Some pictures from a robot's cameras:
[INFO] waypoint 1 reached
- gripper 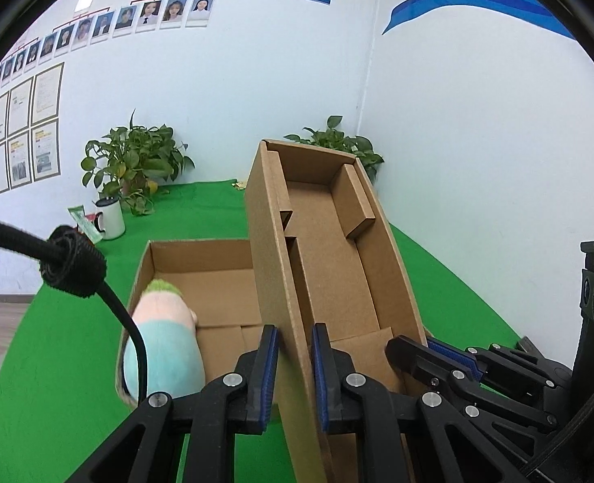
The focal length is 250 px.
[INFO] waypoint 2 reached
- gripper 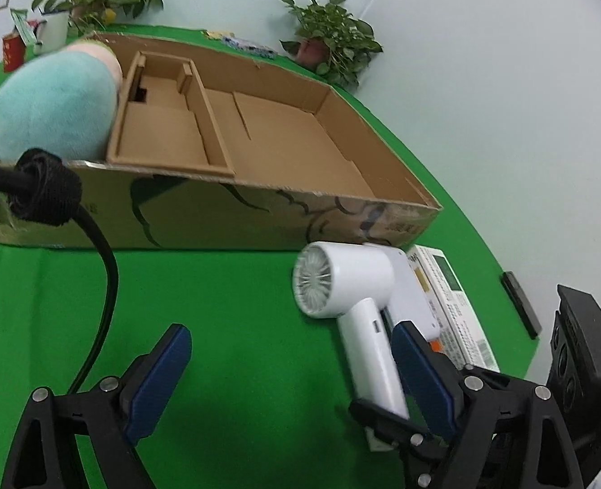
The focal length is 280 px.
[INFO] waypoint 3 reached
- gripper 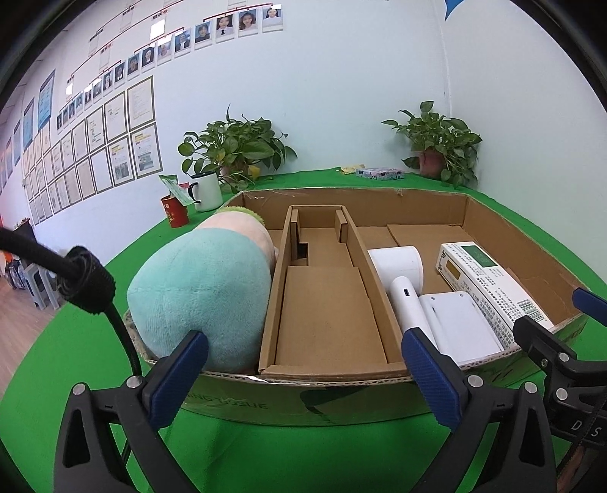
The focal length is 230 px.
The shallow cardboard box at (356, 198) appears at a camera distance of 40.0cm.
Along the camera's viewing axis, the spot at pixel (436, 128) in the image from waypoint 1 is 75.2cm out.
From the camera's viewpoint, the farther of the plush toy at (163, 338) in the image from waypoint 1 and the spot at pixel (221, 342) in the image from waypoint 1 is the spot at pixel (221, 342) in the image from waypoint 1.
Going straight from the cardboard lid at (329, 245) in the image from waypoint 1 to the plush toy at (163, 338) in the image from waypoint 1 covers 20.6cm.
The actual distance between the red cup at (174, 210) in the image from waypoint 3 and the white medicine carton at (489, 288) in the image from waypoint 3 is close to 64.0cm.
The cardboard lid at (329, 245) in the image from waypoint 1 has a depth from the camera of 18.6cm.
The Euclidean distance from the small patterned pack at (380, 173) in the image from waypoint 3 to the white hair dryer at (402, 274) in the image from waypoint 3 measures 77.4cm.
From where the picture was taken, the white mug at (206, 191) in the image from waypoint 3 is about 61.2cm away.
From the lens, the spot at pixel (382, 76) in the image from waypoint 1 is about 99.4cm away.
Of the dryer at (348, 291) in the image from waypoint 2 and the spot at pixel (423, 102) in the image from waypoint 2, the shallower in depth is the dryer at (348, 291) in the image from waypoint 2.
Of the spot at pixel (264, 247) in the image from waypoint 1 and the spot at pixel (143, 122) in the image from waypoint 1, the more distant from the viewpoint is the spot at pixel (143, 122) in the image from waypoint 1.
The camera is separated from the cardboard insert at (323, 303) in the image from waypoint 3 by 17.5cm.
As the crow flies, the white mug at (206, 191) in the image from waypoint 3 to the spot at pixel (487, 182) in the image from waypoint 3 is 106.8cm.
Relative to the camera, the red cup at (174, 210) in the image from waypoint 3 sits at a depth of 52.2cm.
